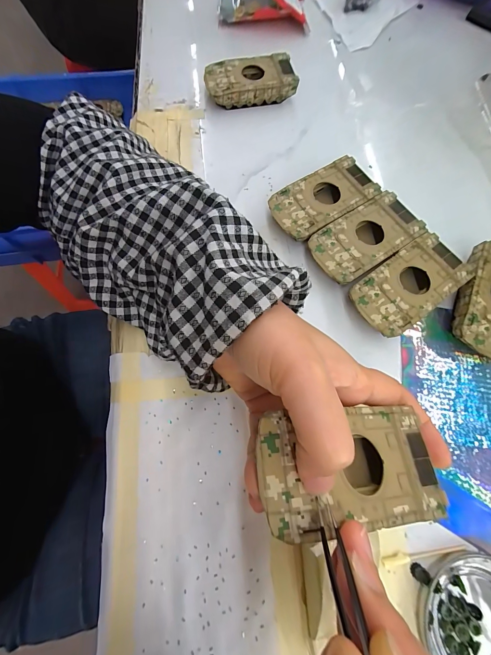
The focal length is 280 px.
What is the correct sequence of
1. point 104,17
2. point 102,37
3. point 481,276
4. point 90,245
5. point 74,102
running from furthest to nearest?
point 102,37, point 104,17, point 481,276, point 74,102, point 90,245

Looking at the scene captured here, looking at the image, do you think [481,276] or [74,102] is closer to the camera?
[74,102]

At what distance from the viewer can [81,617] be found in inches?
13.21

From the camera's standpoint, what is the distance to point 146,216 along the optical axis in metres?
0.16

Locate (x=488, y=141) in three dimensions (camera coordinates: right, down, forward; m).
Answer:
(0.260, -0.206, 0.315)

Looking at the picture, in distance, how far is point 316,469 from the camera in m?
0.12

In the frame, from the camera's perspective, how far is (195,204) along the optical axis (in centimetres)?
15.4

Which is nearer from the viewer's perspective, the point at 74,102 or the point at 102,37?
the point at 74,102

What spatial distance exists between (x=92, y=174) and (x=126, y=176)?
24 mm

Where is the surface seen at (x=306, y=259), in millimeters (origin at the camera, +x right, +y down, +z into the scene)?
(53, -65, 260)

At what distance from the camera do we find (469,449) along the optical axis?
9.34 inches

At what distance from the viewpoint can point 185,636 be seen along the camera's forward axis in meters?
0.19

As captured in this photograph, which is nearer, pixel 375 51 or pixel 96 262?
pixel 96 262

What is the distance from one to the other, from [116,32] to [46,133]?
828mm

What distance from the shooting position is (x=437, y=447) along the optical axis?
0.17 metres

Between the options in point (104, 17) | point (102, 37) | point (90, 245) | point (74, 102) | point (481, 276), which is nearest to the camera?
point (90, 245)

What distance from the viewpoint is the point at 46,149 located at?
17.8cm

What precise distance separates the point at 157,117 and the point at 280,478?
345mm

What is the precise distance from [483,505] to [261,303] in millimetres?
224

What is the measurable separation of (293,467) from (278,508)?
1.6 cm

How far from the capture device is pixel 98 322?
0.40 meters

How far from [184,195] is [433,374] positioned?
0.23 meters

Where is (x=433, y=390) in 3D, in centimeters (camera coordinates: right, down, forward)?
(14.3, 4.5, 24.5)
